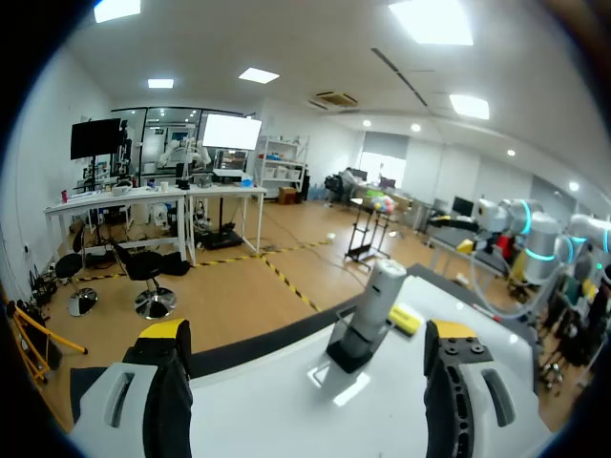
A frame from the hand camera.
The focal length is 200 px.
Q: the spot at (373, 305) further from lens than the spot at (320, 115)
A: no
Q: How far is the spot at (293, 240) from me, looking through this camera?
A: around 2.78 meters
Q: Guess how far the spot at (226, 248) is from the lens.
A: around 2.22 meters
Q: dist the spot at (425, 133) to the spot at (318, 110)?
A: around 2.76 meters
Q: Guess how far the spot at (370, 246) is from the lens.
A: around 2.95 meters
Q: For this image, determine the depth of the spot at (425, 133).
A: around 3.74 meters
